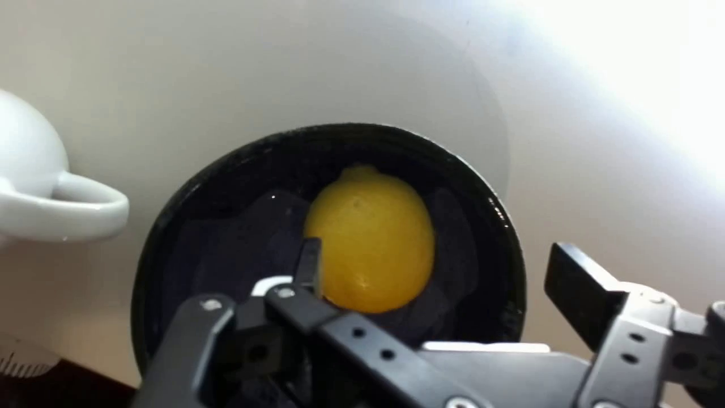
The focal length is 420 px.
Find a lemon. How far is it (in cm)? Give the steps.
Location: (369, 219)
Endpoints: (350, 167), (391, 308)
Size in the image = √((391 − 350)² + (308 − 167)²) = 147 px
True size ≈ 7.5 cm
Depth = focal length × true size / size in the image = 420 × 7.5 / 147 = 21.4 cm
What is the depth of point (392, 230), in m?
0.208
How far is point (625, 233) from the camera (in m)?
0.300
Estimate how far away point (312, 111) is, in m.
0.258
